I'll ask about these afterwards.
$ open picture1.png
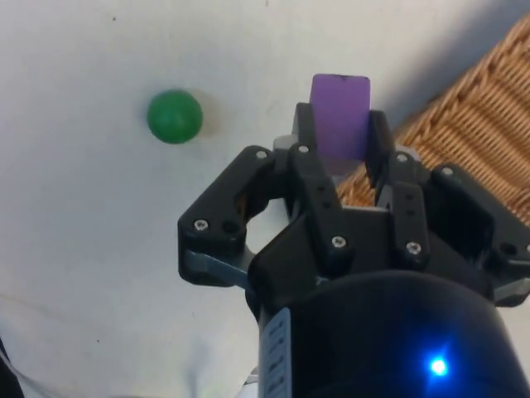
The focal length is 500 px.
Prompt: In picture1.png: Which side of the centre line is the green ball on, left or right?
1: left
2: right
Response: 1

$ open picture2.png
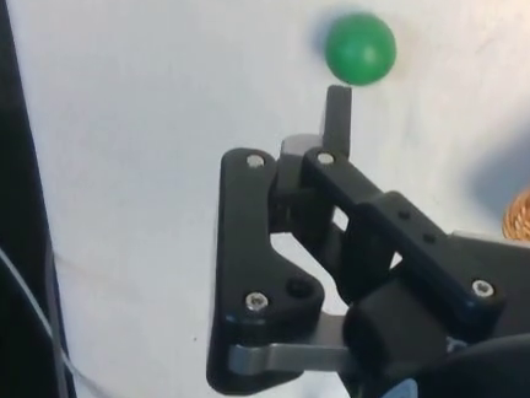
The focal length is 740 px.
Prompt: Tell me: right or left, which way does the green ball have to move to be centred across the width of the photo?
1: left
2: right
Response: 1

